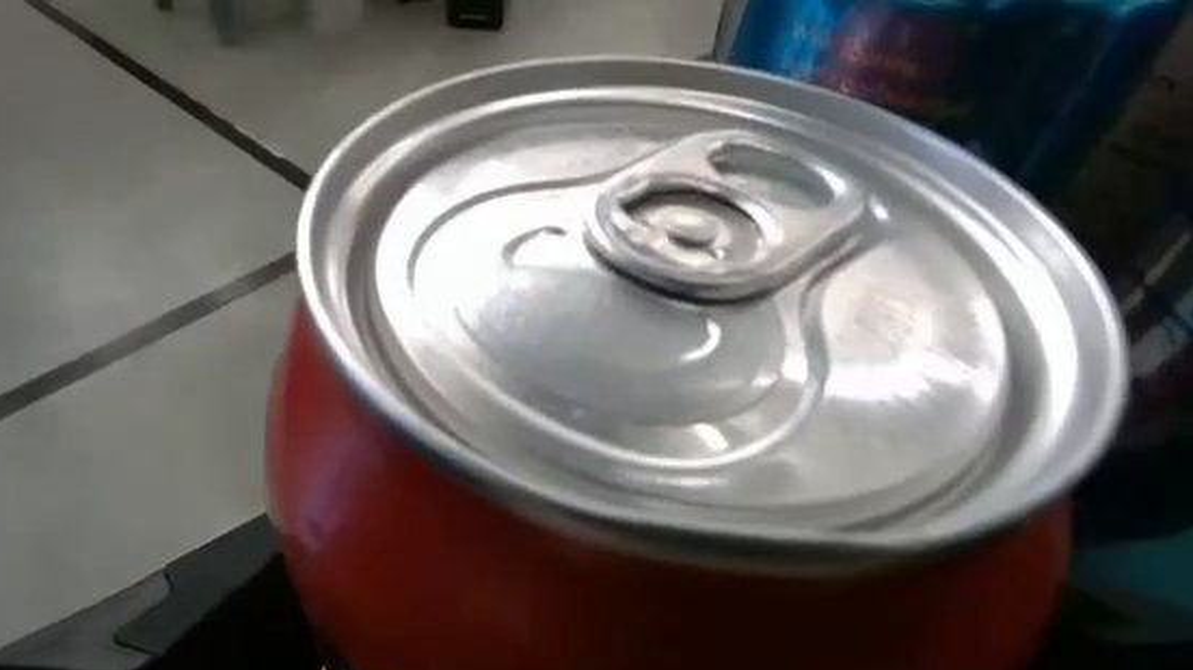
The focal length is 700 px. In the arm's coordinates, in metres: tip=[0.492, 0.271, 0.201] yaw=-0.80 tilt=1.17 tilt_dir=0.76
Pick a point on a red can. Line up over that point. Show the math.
Red can: pixel (681, 433)
Where the gripper would land: (577, 516)
Error right in the image ≈ 0.006 m
Error up in the image ≈ -0.018 m (measured in the arm's xy plane; from this camera angle, the point appears above the landing spot)
Image right, in the arm's axes = (cos(yaw), sin(yaw)) = (cos(-0.80), sin(-0.80)) = (0.697, -0.717)
Image up, in the arm's axes = (-sin(yaw), cos(yaw)) = (0.717, 0.697)
Move = error right × image right + error up × image up = 0.006 × (0.697, -0.717) + (-0.018) × (0.717, 0.697) = (-0.009, -0.017) m
Target = tip + move = (0.492, 0.271) + (-0.009, -0.017) = (0.483, 0.254) m
Distance to move = √((-0.009)² + (-0.017)²) = 0.019 m
Lined up before the move (within 0.02 m)? 0.019 < 0.02, so yes
